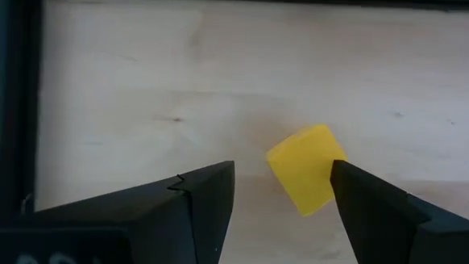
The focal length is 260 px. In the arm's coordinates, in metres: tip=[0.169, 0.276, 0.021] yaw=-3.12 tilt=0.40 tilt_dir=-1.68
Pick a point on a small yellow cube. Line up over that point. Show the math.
Small yellow cube: pixel (302, 178)
Where the gripper would land: (282, 171)
Offset right in the image ≈ 0.009 m
Offset up in the image ≈ -0.003 m
Image right, in the arm's axes = (cos(yaw), sin(yaw)) = (cos(-3.12), sin(-3.12)) = (-1.000, -0.022)
Image up, in the arm's axes = (-sin(yaw), cos(yaw)) = (0.022, -1.000)
Move = offset right * image right + offset up * image up = 0.009 * (-1.000, -0.022) + (-0.003) * (0.022, -1.000) = (-0.009, 0.003) m
New position = tip + move = (0.169, 0.276) + (-0.009, 0.003) = (0.160, 0.279) m
Length of the move = sqrt((-0.009)^2 + 0.003^2) = 0.009 m
Lined up before moving (within 0.02 m)? 0.009 < 0.02, so yes
